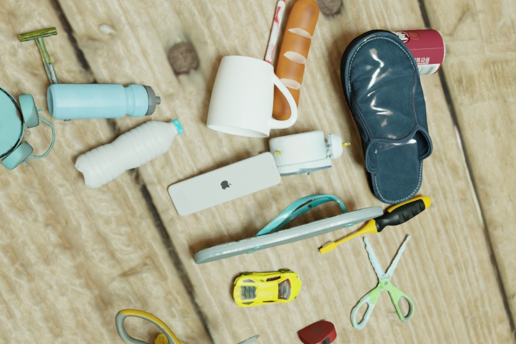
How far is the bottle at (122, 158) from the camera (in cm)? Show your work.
Endpoints: (82, 174), (181, 125)
Real size ≈ 13.7 cm
Size in the image = √((181 - 82)² + (174 - 125)²) = 110 px
Focal length ≈ 570 px
Distance from the camera = focal length × real size / size in the image = 570 × 13.7 / 110 = 71.0 cm
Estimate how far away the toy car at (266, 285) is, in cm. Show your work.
Endpoints: (231, 291), (301, 284)
Real size ≈ 10.0 cm
Size in the image = √((301 - 231)² + (291 - 284)²) = 70 px
Distance from the camera = focal length × real size / size in the image = 570 × 10.0 / 70 = 81.4 cm
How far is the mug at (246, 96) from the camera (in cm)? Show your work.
Endpoints: (207, 111), (297, 111)
Real size ≈ 11.4 cm
Size in the image = 297 - 207 = 90 px
Distance from the camera = focal length × real size / size in the image = 570 × 11.4 / 90 = 72.2 cm
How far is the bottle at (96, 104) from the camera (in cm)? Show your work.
Endpoints: (46, 101), (160, 101)
Real size ≈ 13.5 cm
Size in the image = 160 - 46 = 114 px
Distance from the camera = focal length × real size / size in the image = 570 × 13.5 / 114 = 67.5 cm
